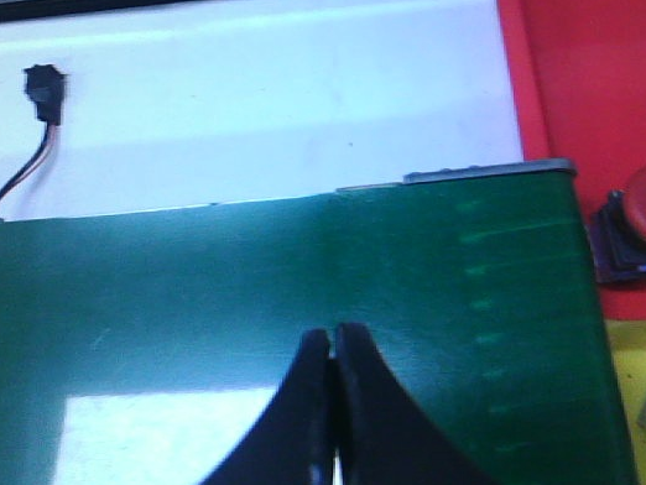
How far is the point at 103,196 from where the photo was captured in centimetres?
38.1

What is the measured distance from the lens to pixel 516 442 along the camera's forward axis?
0.250m

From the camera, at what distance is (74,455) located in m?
0.270

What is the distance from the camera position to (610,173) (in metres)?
0.345

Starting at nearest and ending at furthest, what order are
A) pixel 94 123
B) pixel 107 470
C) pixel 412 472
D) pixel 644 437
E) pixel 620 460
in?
1. pixel 412 472
2. pixel 620 460
3. pixel 107 470
4. pixel 644 437
5. pixel 94 123

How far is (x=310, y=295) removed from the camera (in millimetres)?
277

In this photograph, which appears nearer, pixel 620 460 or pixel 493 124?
pixel 620 460

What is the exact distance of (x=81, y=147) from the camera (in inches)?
15.46

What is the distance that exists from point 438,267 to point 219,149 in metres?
0.174

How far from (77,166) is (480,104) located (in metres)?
0.256

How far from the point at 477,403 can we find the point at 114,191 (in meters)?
0.250

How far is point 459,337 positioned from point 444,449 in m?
0.195

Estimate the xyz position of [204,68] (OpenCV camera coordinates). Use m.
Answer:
(-0.078, -0.115, 0.400)

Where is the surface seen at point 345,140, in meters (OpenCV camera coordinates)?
(0.014, -0.063, 0.373)

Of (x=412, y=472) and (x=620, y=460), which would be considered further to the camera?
(x=620, y=460)

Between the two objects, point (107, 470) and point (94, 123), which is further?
point (94, 123)

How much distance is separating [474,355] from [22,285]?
0.210 metres

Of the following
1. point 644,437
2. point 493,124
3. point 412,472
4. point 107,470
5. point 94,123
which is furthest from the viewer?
point 94,123

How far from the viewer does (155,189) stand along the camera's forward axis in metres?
0.378

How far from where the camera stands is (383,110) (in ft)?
1.233

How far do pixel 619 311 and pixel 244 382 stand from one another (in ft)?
0.590

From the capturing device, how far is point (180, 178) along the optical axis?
379 millimetres

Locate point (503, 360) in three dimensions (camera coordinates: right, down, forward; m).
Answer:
(0.076, 0.049, 0.259)
